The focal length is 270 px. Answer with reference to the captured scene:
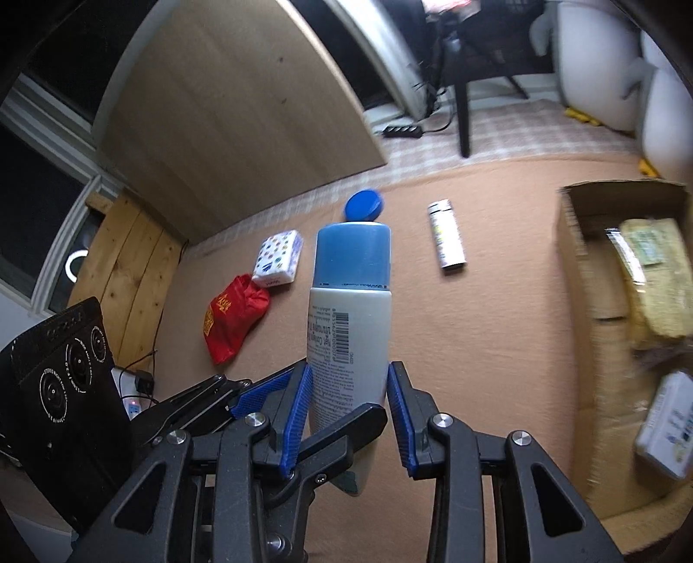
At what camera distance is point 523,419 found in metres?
0.155

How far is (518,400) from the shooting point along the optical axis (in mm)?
163

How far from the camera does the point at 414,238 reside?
27.1 cm

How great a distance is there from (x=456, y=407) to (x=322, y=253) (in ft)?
0.523

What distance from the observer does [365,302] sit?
0.363ft

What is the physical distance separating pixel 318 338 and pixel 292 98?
33.5 centimetres

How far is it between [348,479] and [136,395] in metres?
0.683

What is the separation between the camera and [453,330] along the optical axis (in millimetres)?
214

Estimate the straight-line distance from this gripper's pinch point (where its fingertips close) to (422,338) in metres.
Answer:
0.117

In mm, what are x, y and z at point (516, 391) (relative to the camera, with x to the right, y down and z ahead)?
(129, 70, 167)

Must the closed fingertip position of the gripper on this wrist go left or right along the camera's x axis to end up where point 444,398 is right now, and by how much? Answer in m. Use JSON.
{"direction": "right", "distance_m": 0.077}

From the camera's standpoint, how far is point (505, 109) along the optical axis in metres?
0.271

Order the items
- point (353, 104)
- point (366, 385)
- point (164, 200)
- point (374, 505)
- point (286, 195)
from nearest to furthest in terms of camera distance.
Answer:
point (366, 385)
point (374, 505)
point (353, 104)
point (286, 195)
point (164, 200)

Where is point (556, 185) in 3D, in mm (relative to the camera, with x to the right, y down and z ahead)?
(220, -121, 198)

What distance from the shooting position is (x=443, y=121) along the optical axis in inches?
12.56

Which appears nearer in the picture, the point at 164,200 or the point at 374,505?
the point at 374,505

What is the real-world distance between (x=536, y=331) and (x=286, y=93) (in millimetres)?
393

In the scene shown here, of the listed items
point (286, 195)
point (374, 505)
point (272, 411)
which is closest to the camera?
point (272, 411)

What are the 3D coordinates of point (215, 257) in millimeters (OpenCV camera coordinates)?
(-280, -92, 517)

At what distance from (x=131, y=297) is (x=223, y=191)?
0.389 metres

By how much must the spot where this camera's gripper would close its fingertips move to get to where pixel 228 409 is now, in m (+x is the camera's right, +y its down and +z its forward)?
(-0.068, 0.024, 0.001)

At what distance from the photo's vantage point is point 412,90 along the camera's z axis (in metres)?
0.307

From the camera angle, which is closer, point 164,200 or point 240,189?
point 240,189

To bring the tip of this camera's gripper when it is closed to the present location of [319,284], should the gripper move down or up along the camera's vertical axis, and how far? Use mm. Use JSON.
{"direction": "up", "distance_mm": 43}

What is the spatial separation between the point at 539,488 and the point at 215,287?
0.527 m

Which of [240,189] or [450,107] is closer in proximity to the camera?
[450,107]

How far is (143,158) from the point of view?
1.273 feet
